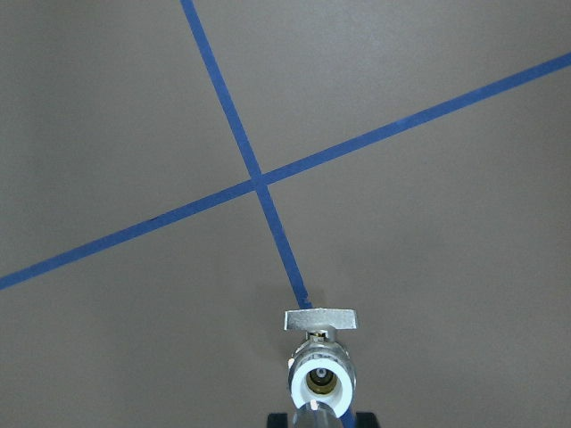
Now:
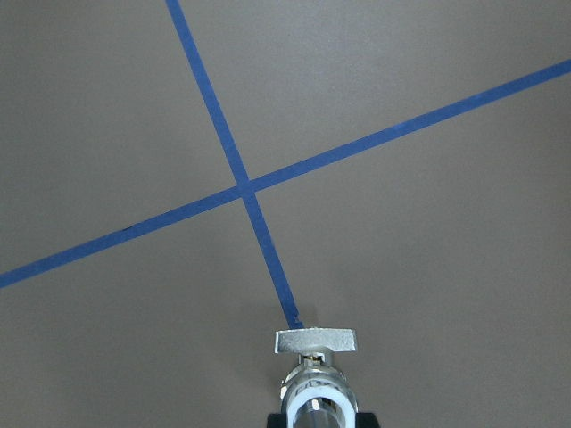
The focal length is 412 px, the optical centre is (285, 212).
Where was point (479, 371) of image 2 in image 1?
[474, 349]
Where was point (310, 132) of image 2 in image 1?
[317, 128]
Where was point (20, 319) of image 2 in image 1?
[62, 300]
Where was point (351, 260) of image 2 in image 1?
[356, 247]
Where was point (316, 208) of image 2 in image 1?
[323, 199]
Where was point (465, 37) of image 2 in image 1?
[467, 33]
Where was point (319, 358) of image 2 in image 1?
[323, 334]
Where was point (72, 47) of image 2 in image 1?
[100, 53]
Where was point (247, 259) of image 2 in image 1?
[261, 246]
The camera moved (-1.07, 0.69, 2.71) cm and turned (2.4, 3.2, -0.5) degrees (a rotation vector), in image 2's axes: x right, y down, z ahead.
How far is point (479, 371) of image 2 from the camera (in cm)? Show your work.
Match in image 1: (474, 349)
Lens distortion: small
Corrected for the turn = (474, 349) rotated by (-2.4, -3.2, 0.5) degrees = (448, 366)
Disparity in x = 448 - 479 = -31 px
Pixels from centre = 448 - 285 = 163 px
Depth = (focal length · move right - pixels from centre · move ahead) / disparity = (412 · (-1.07) - 163 · 2.71) / (-31) = (-440.84 - 441.73) / (-31) = -882.57 / (-31) = 28.5 cm
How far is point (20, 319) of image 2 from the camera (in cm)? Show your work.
Match in image 1: (62, 300)
Lens distortion: small
Corrected for the turn = (62, 300) rotated by (-2.4, -3.2, 0.5) degrees = (28, 319)
Disparity in x = 28 - 20 = 8 px, too small to triangulate
Estimated depth ≈ 29.9 cm
